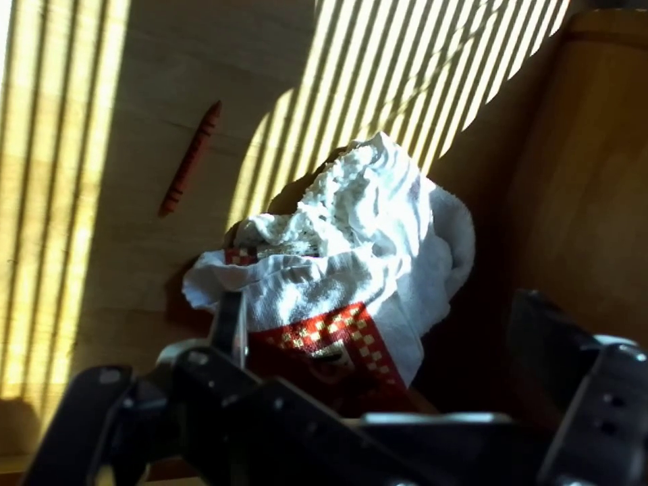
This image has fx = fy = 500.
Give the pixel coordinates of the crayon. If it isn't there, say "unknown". (190, 160)
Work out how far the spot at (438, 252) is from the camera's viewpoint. 0.425 m
